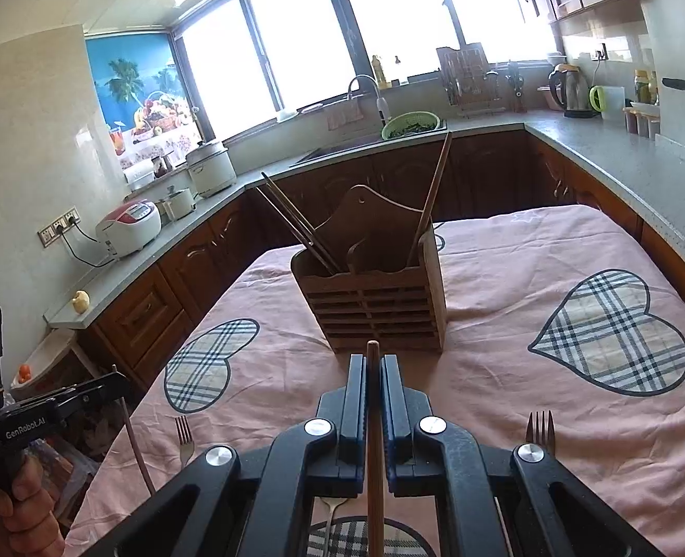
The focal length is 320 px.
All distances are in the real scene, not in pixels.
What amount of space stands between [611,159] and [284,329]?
2.709ft

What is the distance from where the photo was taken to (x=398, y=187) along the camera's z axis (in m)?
1.445

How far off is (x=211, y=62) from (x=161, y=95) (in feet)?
1.567

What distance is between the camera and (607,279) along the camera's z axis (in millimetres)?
321

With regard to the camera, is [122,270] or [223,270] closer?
[122,270]

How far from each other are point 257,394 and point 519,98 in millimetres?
1758

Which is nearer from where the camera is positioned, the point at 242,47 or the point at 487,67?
the point at 487,67

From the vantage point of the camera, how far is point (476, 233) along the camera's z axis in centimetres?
54.3

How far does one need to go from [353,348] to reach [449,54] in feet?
5.503

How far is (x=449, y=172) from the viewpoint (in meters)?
1.328

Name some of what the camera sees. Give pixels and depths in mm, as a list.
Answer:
- lighter wooden chopstick (374, 486): 100 mm

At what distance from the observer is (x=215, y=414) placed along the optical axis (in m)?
0.371

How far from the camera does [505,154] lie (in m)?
1.195

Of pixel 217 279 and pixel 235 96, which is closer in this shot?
pixel 217 279

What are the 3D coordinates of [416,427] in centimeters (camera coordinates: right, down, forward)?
(1.8, 3.7, 7.3)

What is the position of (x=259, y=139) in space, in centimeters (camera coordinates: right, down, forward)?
(-61.1, -99.7, 211.0)

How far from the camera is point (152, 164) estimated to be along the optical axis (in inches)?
66.14

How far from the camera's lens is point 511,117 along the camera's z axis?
48.64 inches
